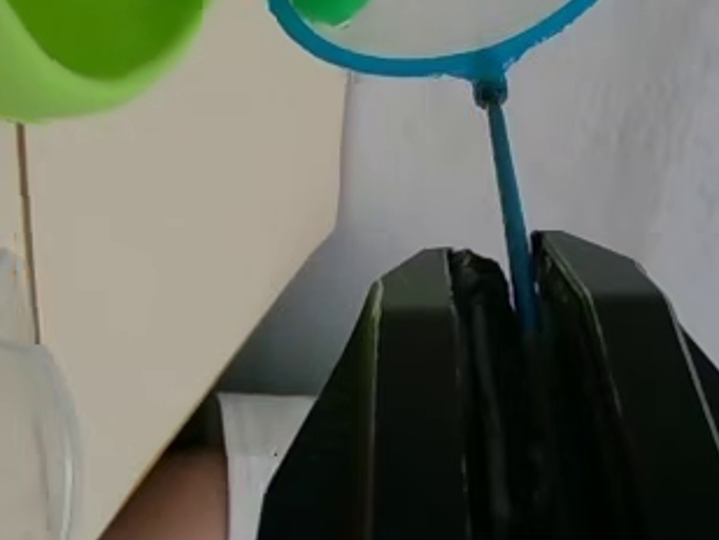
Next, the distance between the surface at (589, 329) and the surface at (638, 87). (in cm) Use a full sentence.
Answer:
Between the surface at (589, 329) and the surface at (638, 87), the distance is 62.3 centimetres.
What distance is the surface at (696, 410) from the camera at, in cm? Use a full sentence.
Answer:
Relative to the camera, the surface at (696, 410) sits at a depth of 6.4 centimetres.
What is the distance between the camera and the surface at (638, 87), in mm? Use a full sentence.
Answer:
Looking through the camera, the surface at (638, 87) is about 649 millimetres away.
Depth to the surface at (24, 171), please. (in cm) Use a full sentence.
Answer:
Relative to the camera, the surface at (24, 171) sits at a depth of 32.6 centimetres.
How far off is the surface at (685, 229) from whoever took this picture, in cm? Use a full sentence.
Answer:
From the viewpoint of this photo, the surface at (685, 229) is 67.2 centimetres away.
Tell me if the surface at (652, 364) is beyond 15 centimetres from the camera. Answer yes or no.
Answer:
no
